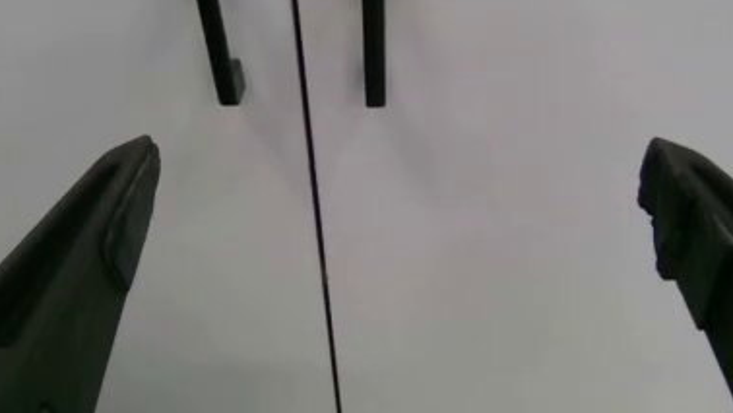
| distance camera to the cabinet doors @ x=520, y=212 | 43.3 cm |
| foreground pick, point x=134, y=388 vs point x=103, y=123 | point x=103, y=123 |
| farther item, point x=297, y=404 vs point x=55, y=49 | point x=297, y=404 |
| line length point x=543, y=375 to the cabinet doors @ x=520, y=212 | 20.0 cm |
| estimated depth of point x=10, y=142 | 39.2 cm |
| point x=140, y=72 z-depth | 35.8 cm |
